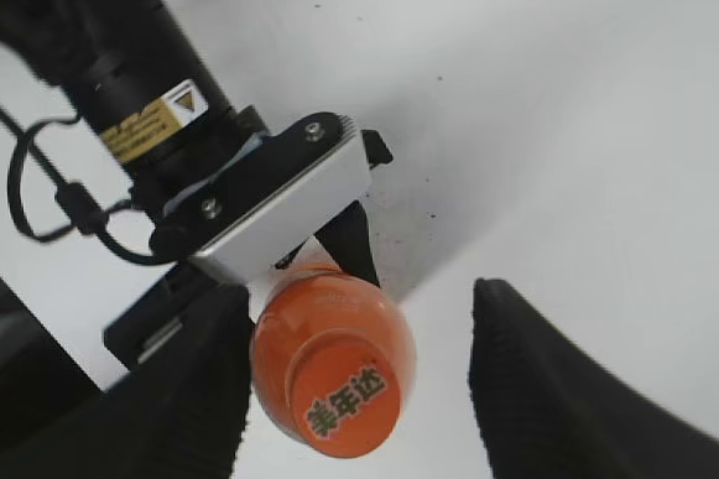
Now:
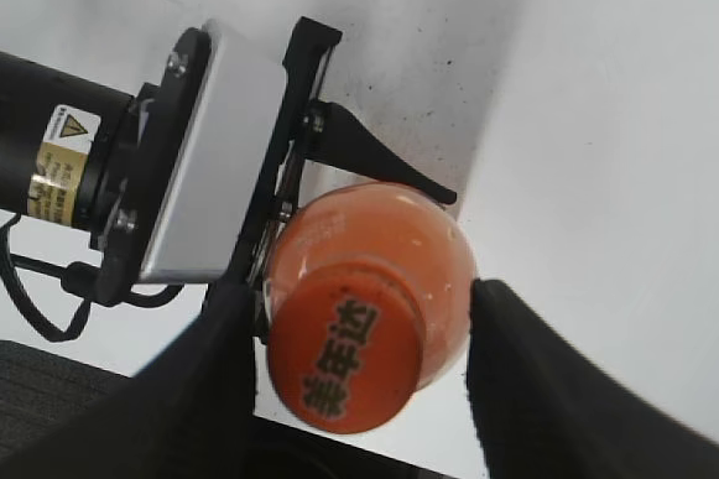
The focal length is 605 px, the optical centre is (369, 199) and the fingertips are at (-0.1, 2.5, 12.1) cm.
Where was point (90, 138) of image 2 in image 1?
[192, 117]
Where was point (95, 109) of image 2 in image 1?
[208, 99]
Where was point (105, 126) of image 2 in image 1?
[207, 117]
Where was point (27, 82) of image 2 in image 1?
[177, 48]
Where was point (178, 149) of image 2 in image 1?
[279, 186]
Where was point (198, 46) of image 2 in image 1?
[334, 129]
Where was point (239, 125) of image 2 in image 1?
[322, 196]
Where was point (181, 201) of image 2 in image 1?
[259, 220]
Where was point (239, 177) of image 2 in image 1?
[297, 228]
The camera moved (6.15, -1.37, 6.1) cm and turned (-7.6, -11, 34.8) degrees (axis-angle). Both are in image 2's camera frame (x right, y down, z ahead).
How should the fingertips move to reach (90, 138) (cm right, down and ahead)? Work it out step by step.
Same point in image 1: (192, 117)
Lens distortion: small
With the camera's turn undone = (192, 117) rotated by (7.6, 11, -34.8) degrees = (267, 124)
Parallax in x = 267 - 90 = 177 px
Pixels from centre = 267 - 369 = -102 px
Depth = (focal length * move right - pixels from centre * move ahead) / parallax = (605 * 6.15 - (-102) * 6.1) / 177 = (3720.75 - (-622.2)) / 177 = 4342.95 / 177 = 24.5 cm
Right of the camera = (x - centre x) * depth / focal length = (90 - 369) * 24.5 / 605 = -11.3 cm
Down from the camera = (y - centre y) * depth / focal length = (138 - 199) * 24.5 / 605 = -2.5 cm
Offset = (right, down, depth) - fingertips = (-11.3, -2.5, 24.5) - (-0.1, 2.5, 12.1) = (-11.2, -5.0, 12.4) cm
Between the fingers? no
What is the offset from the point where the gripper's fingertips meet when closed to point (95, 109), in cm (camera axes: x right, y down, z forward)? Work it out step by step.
Same point in image 1: (208, 99)
Lens distortion: small
With the camera's turn undone = (208, 99) rotated by (7.6, 11, -34.8) degrees = (268, 100)
Parallax in x = 268 - 95 = 173 px
Pixels from centre = 268 - 369 = -101 px
Depth = (focal length * move right - pixels from centre * move ahead) / parallax = (605 * 6.15 - (-101) * 6.1) / 173 = (3720.75 - (-616.1)) / 173 = 4336.85 / 173 = 25.1 cm
Right of the camera: about -11.2 cm
Down from the camera: about -3.7 cm
Offset = (right, down, depth) - fingertips = (-11.2, -3.7, 25.1) - (-0.1, 2.5, 12.1) = (-11.1, -6.2, 13.0) cm
Between the fingers? no
